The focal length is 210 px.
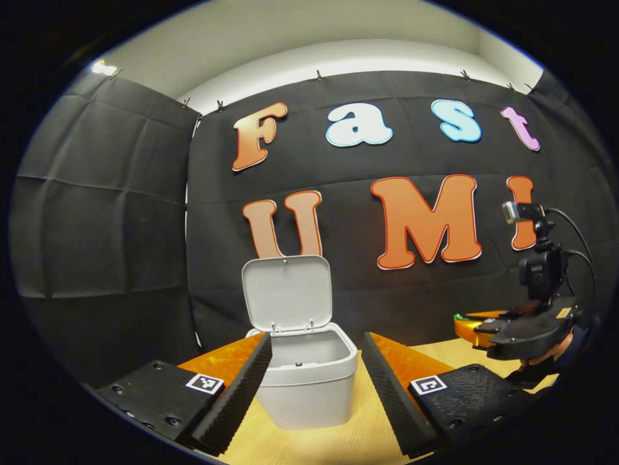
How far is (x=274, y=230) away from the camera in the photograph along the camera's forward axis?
0.787 m

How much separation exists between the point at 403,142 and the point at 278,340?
820mm

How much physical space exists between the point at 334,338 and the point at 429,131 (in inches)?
32.46

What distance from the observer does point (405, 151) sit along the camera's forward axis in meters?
0.614

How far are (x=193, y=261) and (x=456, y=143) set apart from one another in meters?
1.219

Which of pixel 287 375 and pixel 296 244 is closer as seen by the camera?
pixel 287 375

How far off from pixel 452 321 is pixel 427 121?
2.837 ft

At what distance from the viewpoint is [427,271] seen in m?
0.601

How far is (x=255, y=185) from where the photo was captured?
82.0 centimetres

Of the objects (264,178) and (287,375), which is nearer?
(287,375)

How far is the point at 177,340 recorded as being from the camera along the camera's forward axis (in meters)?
0.668

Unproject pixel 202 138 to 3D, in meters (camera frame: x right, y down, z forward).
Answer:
(-0.585, -0.583, 0.913)

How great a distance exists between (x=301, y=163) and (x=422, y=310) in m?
0.771

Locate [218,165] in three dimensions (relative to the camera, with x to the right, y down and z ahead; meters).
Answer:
(-0.443, -0.371, 0.884)

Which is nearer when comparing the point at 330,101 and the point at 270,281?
the point at 270,281

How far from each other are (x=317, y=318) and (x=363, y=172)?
1.786 feet

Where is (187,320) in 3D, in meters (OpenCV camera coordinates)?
(-0.575, 0.460, 0.763)

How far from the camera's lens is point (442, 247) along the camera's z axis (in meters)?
0.576

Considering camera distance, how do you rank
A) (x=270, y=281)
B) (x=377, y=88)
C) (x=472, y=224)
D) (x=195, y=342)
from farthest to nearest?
(x=195, y=342) → (x=377, y=88) → (x=472, y=224) → (x=270, y=281)

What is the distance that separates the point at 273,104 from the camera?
806mm

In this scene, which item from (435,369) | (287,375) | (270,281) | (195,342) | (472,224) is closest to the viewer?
(435,369)

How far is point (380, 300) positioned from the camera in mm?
663

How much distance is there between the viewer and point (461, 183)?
0.536 m
